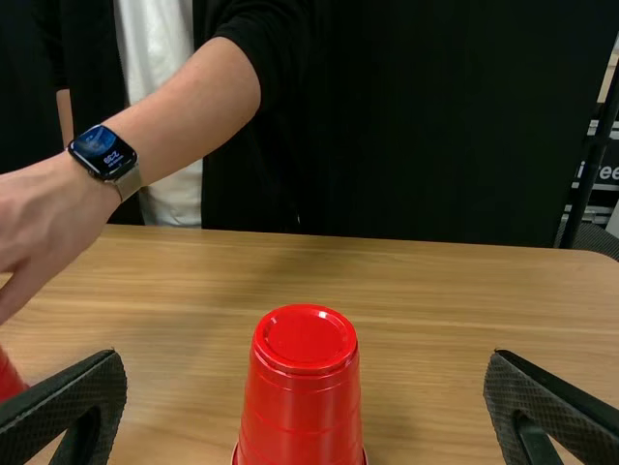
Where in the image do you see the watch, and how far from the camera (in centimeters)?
<103, 149>, 30 centimetres

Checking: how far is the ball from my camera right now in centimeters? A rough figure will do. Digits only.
Not in frame

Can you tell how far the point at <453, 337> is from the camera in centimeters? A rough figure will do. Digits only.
41

